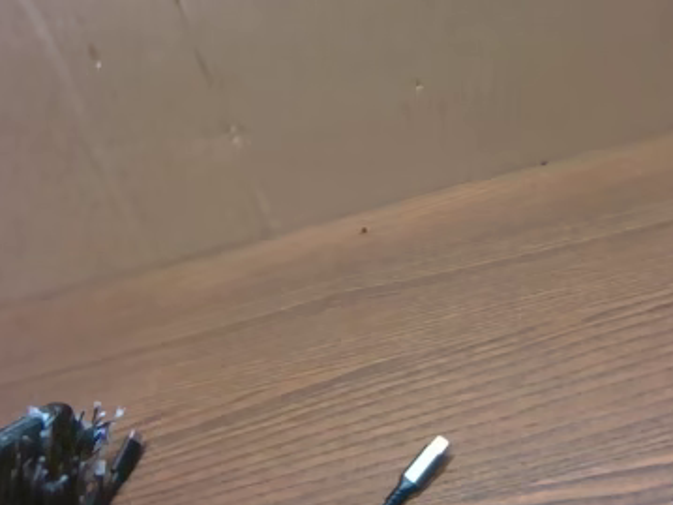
1. Determine the axial distance between the fingertips and the silver plug seen at (426, 460).
167 millimeters more.
2. Is the silver plug seen at (426, 460) located at the right of the gripper, in this picture? (Y/N)
Y.
3. Going by the picture from the wrist, should the gripper shift up or shift down to point at the silver plug seen at (426, 460)?
In the picture, down.
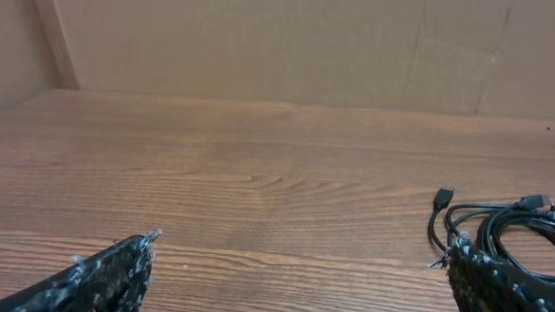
4. Determine the axial distance between the fingertips and the coil seen at (531, 230).
193 millimeters more.
5. Is the coil seen at (531, 230) located at the right of the gripper, in this picture? (Y/N)
Y.
